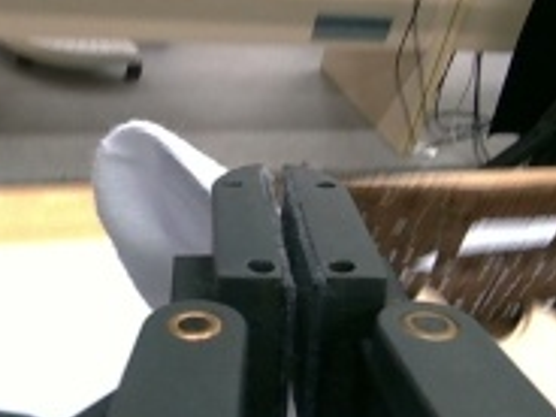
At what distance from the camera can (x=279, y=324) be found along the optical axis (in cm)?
8.0

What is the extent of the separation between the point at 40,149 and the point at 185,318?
1645 millimetres

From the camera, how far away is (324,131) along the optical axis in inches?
77.44

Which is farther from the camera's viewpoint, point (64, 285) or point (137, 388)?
point (64, 285)

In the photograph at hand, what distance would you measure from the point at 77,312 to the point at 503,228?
270mm

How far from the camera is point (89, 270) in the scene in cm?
42.7

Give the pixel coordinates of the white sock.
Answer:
[155, 197]

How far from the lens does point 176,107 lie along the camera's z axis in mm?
1908

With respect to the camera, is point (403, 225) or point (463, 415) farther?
point (403, 225)

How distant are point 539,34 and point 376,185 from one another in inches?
56.83

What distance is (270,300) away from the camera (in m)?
0.079

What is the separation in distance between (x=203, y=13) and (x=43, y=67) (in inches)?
27.94

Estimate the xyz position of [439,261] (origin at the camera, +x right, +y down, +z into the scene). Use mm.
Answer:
(96, 32, 412)

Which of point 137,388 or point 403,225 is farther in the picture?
point 403,225

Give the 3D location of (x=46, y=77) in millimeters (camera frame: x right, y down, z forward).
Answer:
(-699, -397, 1903)

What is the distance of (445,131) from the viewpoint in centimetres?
200.1

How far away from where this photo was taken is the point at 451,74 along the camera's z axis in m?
1.900

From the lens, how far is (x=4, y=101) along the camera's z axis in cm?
175.1
